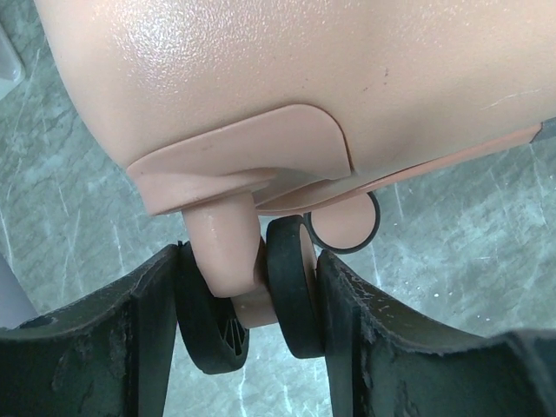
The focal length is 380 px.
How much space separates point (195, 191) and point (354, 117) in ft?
0.145

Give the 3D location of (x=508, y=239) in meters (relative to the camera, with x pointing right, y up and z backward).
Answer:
(0.182, -0.024, -0.298)

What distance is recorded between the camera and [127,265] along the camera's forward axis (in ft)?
1.170

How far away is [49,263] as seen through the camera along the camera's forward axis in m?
0.371

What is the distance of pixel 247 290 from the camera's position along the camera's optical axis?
115 millimetres

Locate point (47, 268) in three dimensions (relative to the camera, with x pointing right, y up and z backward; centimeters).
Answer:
(-23.5, -6.2, -37.2)

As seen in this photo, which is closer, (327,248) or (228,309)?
(228,309)

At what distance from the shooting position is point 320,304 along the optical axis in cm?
13.0

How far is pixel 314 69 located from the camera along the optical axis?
0.078m

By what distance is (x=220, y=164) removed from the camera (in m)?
0.095

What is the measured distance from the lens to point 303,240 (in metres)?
0.125

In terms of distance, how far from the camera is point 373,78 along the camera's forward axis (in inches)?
3.11

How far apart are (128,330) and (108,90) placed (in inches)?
2.16

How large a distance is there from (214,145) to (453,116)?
0.182 ft

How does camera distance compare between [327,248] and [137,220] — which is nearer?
[327,248]

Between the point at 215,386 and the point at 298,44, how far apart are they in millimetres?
352

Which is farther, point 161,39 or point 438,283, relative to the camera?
point 438,283

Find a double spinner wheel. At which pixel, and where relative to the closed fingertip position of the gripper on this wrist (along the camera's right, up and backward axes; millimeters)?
(294,291), offset (15, -7, 35)
